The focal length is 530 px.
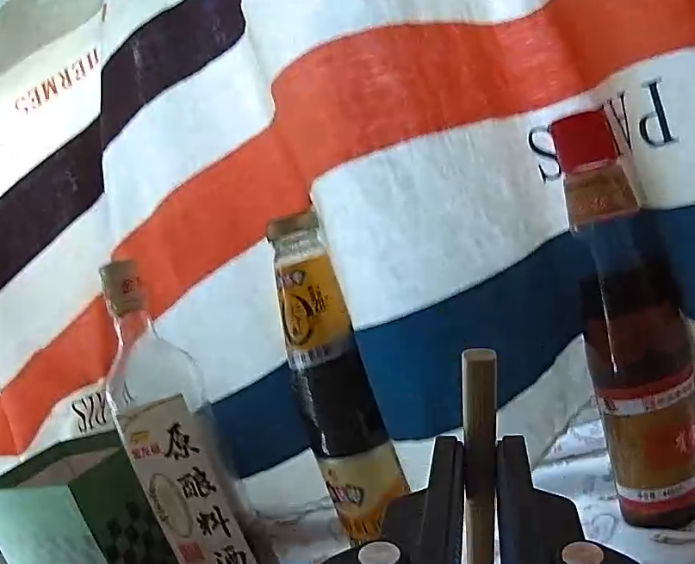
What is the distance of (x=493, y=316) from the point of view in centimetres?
26.1

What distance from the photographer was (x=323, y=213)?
269 mm

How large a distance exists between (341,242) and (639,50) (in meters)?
0.181

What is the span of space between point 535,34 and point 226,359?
299 mm

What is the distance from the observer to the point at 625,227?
26.1 cm

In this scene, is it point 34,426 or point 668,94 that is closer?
point 668,94

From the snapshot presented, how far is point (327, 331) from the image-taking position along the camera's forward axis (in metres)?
0.308

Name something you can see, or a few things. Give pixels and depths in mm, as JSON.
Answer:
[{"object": "wooden chopstick", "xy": [479, 424], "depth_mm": 108}]

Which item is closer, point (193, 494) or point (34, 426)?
point (193, 494)

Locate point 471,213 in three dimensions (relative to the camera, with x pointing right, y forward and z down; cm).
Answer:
(6.2, 26.3, -3.5)

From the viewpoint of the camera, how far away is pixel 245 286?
1.167 ft

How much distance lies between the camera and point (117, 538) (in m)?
0.327

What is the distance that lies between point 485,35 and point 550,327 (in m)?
0.182

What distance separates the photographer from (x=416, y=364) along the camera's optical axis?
0.257 m

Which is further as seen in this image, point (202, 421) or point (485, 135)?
point (202, 421)

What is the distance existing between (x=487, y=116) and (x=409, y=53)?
0.192ft

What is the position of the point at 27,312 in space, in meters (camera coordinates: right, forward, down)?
(-0.288, 0.408, 0.021)

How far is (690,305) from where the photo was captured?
0.240 metres
